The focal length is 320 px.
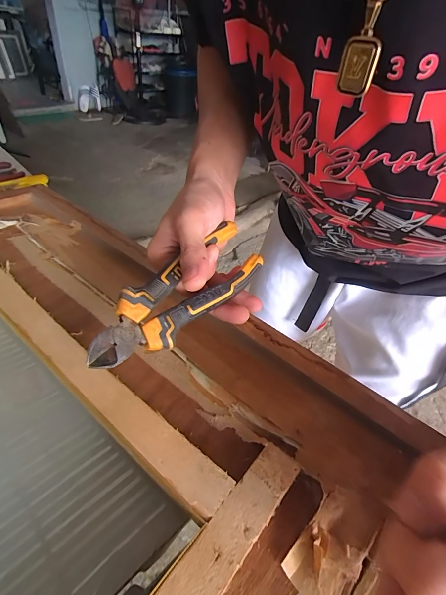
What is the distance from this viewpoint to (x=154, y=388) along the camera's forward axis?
0.215 metres

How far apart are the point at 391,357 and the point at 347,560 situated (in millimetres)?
317

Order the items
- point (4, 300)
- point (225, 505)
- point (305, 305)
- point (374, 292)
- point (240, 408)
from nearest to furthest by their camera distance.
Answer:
point (225, 505)
point (240, 408)
point (4, 300)
point (374, 292)
point (305, 305)

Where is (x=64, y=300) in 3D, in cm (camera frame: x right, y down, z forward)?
(-13.4, 0.2, 26.8)

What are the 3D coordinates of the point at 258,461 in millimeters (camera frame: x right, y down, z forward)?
(20, 92, 178)

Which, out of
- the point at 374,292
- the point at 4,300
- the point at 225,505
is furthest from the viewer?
the point at 374,292

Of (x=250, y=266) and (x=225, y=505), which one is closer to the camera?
(x=225, y=505)

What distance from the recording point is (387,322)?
1.374ft

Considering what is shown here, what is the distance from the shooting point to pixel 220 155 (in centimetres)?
28.5

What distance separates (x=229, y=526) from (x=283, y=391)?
0.091m

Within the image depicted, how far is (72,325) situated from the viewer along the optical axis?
246 mm

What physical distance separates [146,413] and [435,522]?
0.481 feet

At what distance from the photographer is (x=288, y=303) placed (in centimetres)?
54.0

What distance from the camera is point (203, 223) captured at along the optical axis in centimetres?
22.7

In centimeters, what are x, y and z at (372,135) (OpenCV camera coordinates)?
(8.0, -8.7, 17.0)

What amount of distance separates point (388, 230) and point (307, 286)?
27.1 cm

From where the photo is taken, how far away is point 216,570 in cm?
14.1

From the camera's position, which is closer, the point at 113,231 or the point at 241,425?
the point at 241,425

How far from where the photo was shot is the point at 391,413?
20.5cm

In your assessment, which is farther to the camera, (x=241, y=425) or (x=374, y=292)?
(x=374, y=292)

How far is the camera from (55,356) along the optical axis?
21.5 centimetres

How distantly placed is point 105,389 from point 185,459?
68mm
